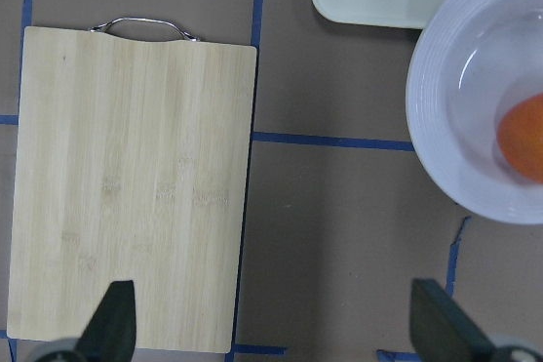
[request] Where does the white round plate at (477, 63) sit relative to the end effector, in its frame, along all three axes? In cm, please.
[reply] 23.2 to the right; 9.2 up; 30.2 forward
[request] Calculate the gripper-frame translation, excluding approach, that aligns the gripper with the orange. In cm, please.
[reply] 26.8 to the right; 2.7 up
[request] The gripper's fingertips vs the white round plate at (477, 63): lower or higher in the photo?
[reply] lower
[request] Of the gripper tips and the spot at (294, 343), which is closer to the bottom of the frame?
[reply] the spot at (294, 343)
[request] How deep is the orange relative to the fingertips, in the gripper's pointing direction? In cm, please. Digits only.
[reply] 28.4
